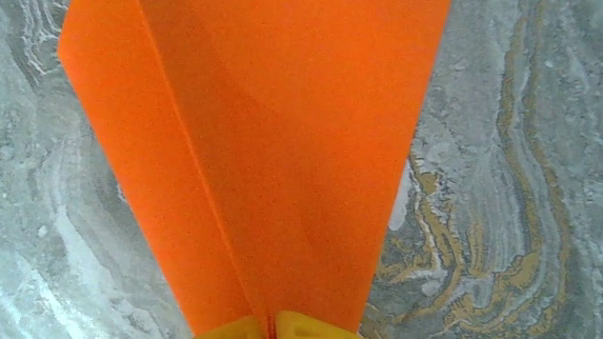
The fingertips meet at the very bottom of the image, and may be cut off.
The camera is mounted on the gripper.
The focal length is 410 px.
- How far is the fingertip position from the paper seen at (x=277, y=114)? Reply in plain English.
- That's about 2.1 inches.
